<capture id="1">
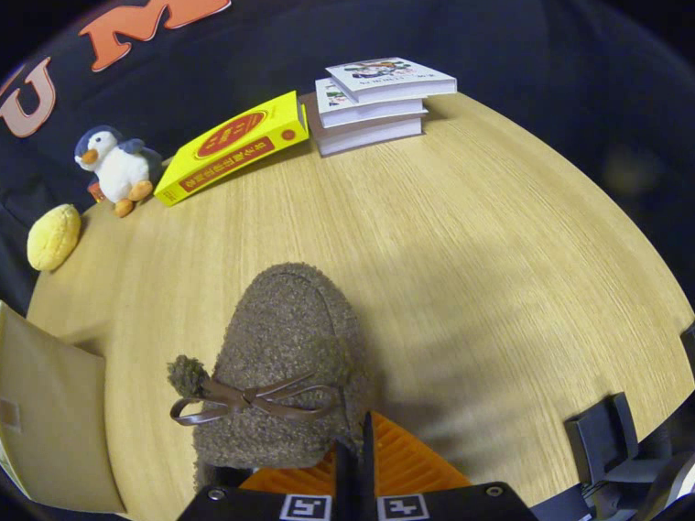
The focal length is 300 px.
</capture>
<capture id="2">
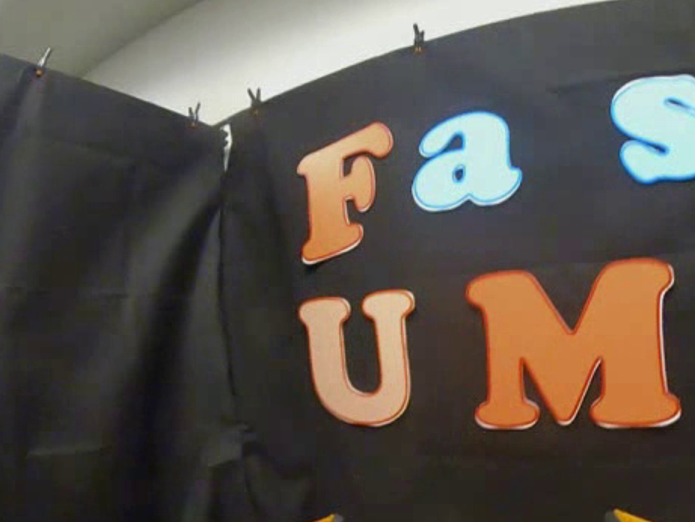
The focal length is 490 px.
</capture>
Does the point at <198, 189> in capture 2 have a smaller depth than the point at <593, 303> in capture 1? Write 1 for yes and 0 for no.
0
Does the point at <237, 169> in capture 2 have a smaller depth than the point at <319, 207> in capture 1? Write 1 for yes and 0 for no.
0
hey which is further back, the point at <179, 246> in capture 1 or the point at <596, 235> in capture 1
The point at <179, 246> in capture 1
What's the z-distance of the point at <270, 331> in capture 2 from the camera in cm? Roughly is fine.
121 cm
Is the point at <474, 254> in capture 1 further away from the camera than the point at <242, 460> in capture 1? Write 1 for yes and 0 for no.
1
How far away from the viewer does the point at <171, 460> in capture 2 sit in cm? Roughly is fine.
108 cm
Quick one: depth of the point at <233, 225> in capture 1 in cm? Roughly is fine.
35 cm
